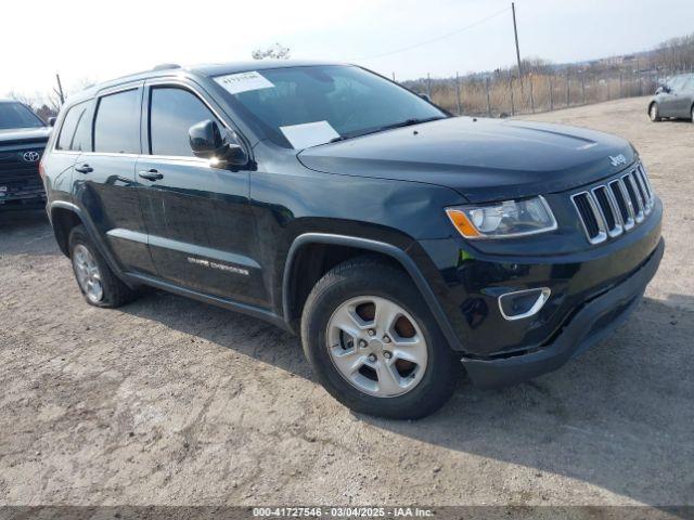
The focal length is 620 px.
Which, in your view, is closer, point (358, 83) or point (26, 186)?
point (358, 83)

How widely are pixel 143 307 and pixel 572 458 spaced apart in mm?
3809

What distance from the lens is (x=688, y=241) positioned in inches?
217

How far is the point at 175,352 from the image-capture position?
4.33 meters

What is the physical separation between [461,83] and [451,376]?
26481mm

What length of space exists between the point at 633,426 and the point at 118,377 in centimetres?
304

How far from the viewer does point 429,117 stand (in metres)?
4.18

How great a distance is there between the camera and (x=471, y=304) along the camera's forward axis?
2.65 metres

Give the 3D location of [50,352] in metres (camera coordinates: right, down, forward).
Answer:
(-2.18, 0.68, 4.58)

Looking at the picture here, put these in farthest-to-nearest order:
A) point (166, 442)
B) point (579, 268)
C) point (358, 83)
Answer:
point (358, 83)
point (166, 442)
point (579, 268)

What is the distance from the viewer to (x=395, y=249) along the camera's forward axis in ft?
9.12

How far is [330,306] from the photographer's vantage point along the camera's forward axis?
122 inches

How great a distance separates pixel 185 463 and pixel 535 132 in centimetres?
250

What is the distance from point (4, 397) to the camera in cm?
396

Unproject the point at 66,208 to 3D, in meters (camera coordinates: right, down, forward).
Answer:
(-2.28, -0.42, 5.07)

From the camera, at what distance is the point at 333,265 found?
131 inches

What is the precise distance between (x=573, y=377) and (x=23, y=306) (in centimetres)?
487

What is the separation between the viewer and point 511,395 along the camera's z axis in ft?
10.7

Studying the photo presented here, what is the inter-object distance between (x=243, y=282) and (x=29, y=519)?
1571 mm

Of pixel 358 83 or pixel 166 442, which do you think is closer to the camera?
pixel 166 442

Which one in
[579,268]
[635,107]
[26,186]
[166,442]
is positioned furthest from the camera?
[635,107]

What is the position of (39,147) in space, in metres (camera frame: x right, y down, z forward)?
(-4.51, -1.65, 9.13)

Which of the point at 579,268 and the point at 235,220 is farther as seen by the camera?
the point at 235,220
